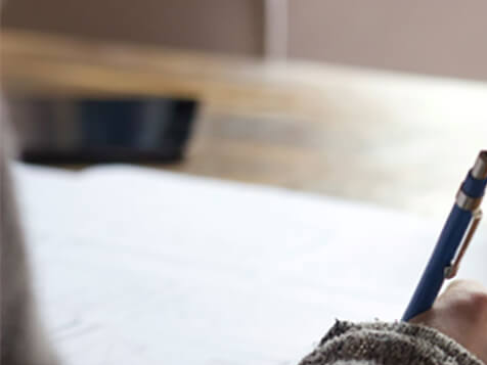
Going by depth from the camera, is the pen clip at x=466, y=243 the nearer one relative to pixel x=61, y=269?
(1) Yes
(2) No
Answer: 1
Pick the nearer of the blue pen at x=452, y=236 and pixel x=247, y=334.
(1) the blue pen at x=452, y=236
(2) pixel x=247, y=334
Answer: 1
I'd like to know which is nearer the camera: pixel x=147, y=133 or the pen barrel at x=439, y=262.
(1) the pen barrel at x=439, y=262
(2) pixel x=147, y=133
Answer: 1
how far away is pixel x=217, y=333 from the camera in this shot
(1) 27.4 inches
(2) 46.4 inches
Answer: 1
